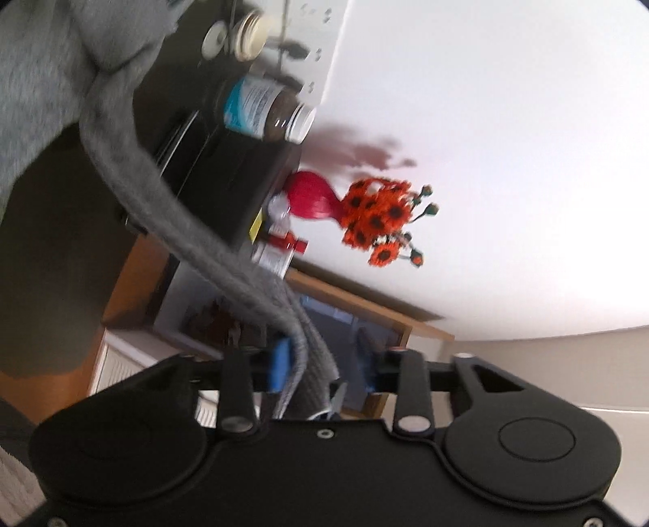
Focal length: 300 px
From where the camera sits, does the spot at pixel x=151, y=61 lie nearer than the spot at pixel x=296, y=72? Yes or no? yes
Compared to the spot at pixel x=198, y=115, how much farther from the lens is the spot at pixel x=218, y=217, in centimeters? around 9.7 cm
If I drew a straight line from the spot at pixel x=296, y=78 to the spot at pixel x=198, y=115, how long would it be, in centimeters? around 20.5 cm
